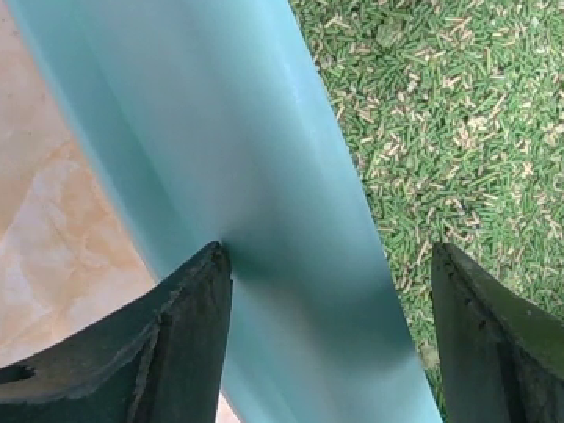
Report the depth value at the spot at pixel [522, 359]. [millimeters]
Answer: 80 millimeters
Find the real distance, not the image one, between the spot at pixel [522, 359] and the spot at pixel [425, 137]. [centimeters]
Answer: 19.8 centimeters
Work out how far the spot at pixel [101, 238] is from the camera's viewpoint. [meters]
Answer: 0.251 meters
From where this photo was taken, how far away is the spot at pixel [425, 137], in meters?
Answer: 0.267 meters
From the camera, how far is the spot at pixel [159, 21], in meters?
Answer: 0.116 meters
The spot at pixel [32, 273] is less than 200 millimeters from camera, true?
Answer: no
